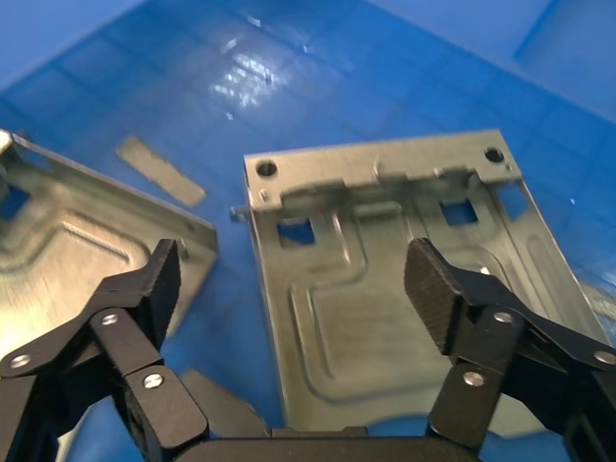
The 3D distance between the spot at pixel x=444, y=95 and the spot at pixel x=343, y=26 comes to 7.0 cm.
In camera coordinates, the spot at pixel x=419, y=112 has a depth of 22.2 cm.
Measured from the camera, the spot at pixel x=444, y=95 is 22.9 cm away.
Seen from the camera, the spot at pixel x=377, y=16 lies further off than the spot at pixel x=8, y=72 by about 5.6 cm.
